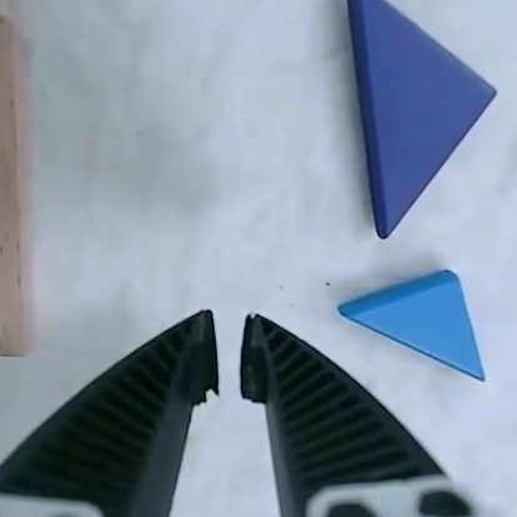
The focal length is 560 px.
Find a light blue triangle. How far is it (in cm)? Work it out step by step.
Position in the image: (422, 321)
Opposite edges: (409, 346), (445, 270)
Apparent size = sqrt((445 - 409)^2 + (346 - 270)^2) = 84 px
Real size ≈ 2.4 cm
Distance = focal length * real size / apparent size = 560 * 2.4 / 84 = 16.0 cm
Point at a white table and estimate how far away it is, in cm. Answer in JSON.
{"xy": [153, 146], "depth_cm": 15.6}
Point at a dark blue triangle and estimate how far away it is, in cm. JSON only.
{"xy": [409, 97], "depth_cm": 14.8}
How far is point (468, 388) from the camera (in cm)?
17.3
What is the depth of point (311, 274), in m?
0.165
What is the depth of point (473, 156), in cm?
15.8
